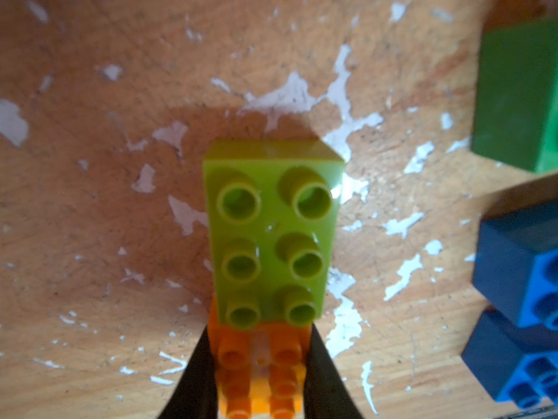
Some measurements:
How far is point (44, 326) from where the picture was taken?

3.3 in

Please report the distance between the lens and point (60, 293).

3.1 in

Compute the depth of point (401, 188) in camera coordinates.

3.1 in

